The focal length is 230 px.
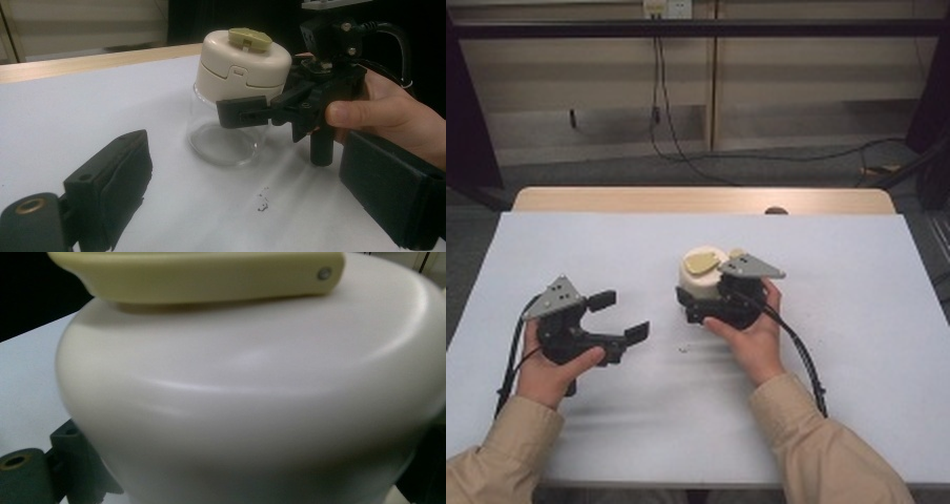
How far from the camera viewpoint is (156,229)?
0.552 feet

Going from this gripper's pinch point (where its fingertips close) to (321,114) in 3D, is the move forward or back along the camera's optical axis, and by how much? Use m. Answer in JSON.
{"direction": "forward", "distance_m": 0.053}

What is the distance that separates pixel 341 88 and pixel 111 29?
1660 mm

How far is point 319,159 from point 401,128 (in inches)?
3.28

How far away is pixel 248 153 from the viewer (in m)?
0.23

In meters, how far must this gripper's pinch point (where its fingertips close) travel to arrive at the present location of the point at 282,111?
0.06

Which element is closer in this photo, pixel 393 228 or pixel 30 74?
pixel 393 228

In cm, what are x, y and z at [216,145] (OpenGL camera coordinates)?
(-0.7, -1.8, -21.8)

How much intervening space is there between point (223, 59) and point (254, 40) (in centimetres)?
2.6

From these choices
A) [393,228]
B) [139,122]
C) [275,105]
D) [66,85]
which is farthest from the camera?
[66,85]

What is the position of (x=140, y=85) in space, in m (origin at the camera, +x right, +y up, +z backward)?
(-0.120, 0.059, -0.330)

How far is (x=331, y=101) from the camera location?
170 millimetres

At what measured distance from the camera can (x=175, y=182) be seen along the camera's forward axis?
0.20 metres

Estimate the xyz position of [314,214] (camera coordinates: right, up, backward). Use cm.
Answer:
(8.3, -8.1, -20.8)

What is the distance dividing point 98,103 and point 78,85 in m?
0.05

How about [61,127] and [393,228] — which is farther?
[61,127]

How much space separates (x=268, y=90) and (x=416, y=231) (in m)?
0.13

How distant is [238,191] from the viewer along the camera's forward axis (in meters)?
0.21

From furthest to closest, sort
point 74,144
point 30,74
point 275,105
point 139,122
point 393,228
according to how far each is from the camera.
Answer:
point 30,74
point 139,122
point 74,144
point 275,105
point 393,228

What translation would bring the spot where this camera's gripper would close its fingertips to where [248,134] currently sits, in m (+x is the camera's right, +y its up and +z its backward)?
(0.014, -0.001, -0.096)

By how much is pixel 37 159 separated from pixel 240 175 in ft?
0.59

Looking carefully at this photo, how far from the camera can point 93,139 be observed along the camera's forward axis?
227 millimetres

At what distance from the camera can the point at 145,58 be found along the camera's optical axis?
18.39 inches

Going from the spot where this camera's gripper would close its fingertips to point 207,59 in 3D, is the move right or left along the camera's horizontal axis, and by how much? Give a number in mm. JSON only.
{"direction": "left", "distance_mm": 23}

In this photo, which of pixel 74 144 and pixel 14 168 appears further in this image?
pixel 74 144

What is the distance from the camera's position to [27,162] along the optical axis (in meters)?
0.19

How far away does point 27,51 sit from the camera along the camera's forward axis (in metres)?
1.22
